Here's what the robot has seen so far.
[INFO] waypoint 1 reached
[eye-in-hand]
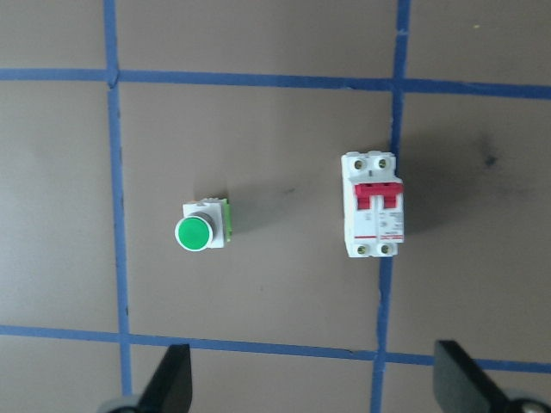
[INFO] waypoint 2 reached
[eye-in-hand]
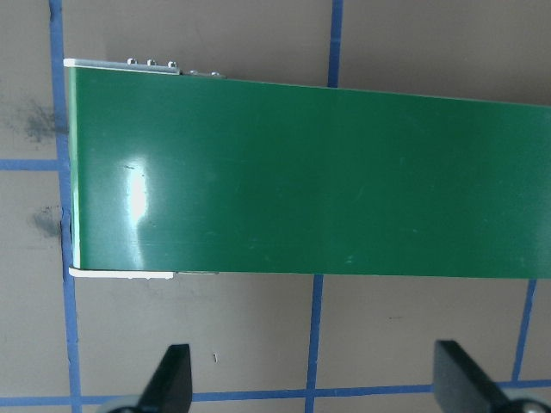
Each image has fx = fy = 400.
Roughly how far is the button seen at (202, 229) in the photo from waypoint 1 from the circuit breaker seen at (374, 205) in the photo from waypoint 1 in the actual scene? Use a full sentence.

The Euclidean distance from the button seen at (202, 229) in the photo from waypoint 1 to the circuit breaker seen at (374, 205) in the photo from waypoint 1 measures 12.7cm.

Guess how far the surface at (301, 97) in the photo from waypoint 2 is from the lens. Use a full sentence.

The estimated depth of the surface at (301, 97) in the photo from waypoint 2 from the camera is 30.2cm.

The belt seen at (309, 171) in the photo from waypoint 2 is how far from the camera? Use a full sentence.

The belt seen at (309, 171) in the photo from waypoint 2 is at a depth of 31.3cm.

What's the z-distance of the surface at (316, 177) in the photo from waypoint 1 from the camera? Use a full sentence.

In camera coordinates, the surface at (316, 177) in the photo from waypoint 1 has a depth of 33.9cm.

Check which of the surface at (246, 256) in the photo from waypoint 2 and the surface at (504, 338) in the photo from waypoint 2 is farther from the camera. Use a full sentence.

As for the surface at (246, 256) in the photo from waypoint 2 and the surface at (504, 338) in the photo from waypoint 2, the farther away is the surface at (504, 338) in the photo from waypoint 2.

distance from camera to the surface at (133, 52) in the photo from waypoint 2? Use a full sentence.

The photo places the surface at (133, 52) in the photo from waypoint 2 at a depth of 34.7cm.

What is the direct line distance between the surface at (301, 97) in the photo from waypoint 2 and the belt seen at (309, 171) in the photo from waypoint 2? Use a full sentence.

Taking depth into account, the surface at (301, 97) in the photo from waypoint 2 and the belt seen at (309, 171) in the photo from waypoint 2 are 5.7cm apart.

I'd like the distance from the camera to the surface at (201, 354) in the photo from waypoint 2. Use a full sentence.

The surface at (201, 354) in the photo from waypoint 2 lies at roughly 40.6cm from the camera.

